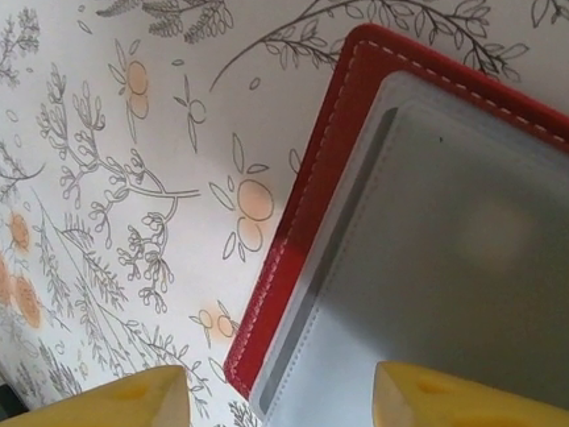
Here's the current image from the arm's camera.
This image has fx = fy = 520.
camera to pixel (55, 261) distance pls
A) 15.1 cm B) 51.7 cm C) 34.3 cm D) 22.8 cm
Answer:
D) 22.8 cm
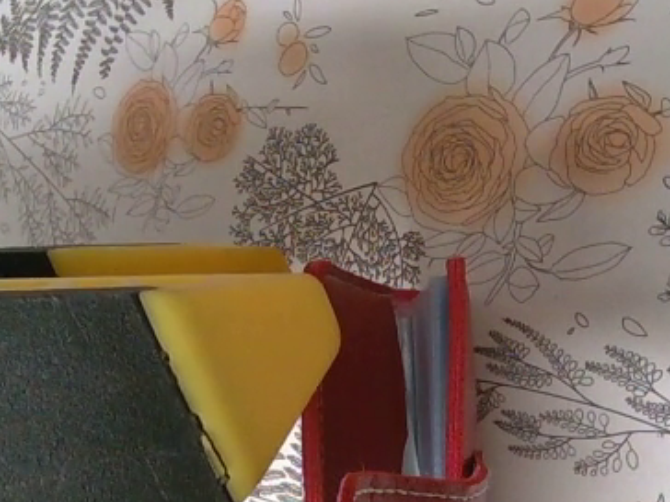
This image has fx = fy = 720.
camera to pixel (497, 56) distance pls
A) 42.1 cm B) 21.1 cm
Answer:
B) 21.1 cm
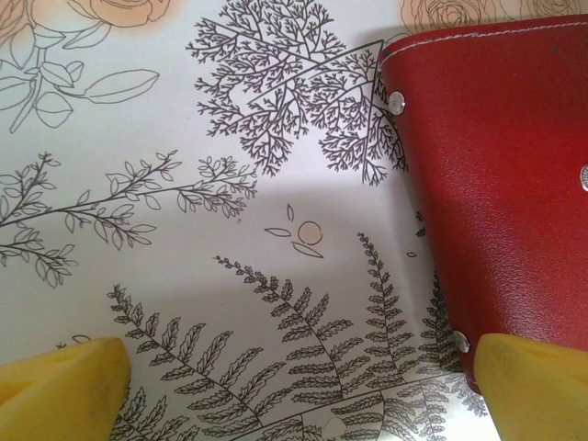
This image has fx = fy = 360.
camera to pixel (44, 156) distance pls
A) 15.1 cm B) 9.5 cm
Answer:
B) 9.5 cm
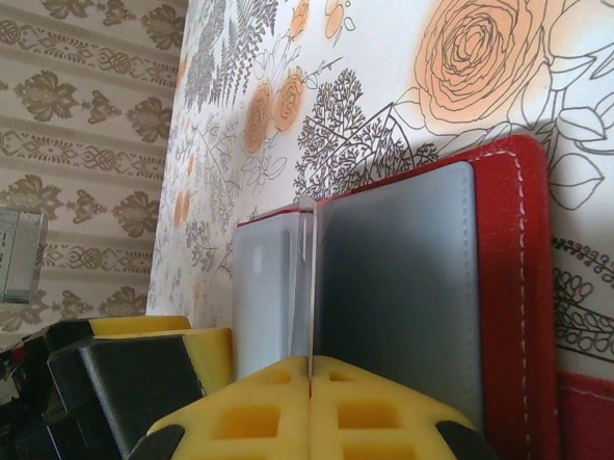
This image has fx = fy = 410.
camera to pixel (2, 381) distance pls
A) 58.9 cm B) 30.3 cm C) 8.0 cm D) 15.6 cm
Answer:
D) 15.6 cm
